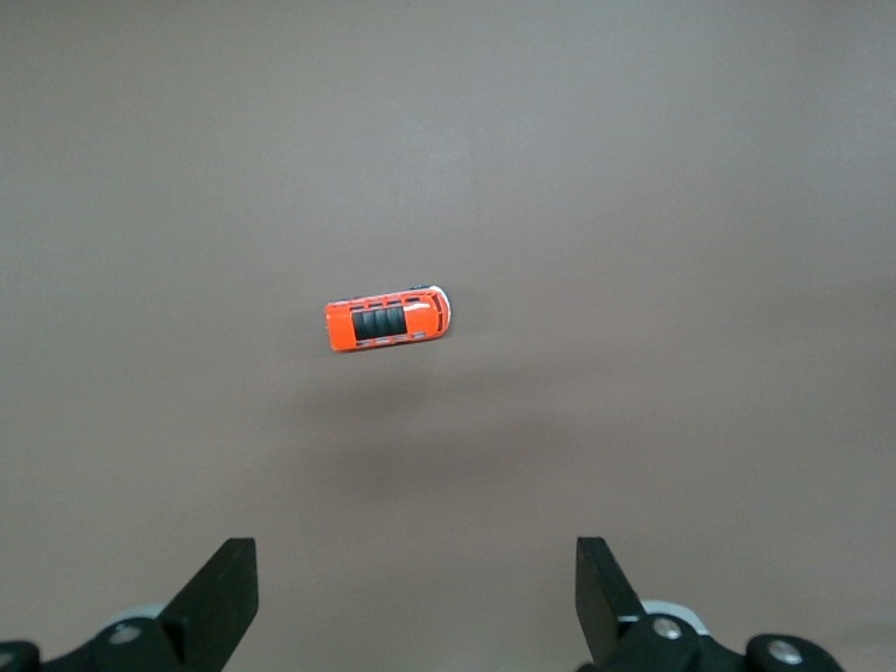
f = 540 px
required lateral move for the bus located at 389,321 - left
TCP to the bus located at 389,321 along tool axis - 37 centimetres
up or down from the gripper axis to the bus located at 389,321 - up
